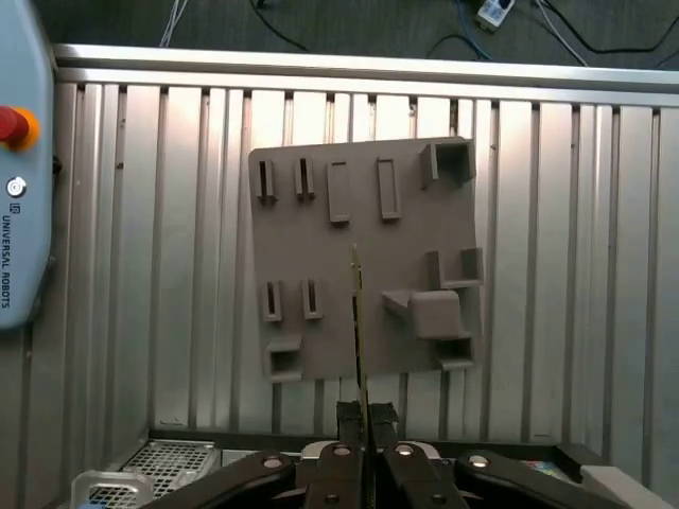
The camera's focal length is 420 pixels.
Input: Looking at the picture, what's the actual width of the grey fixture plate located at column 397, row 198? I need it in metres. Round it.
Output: ~0.20 metres
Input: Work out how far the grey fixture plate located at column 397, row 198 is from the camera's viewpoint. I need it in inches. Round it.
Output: ~15 inches
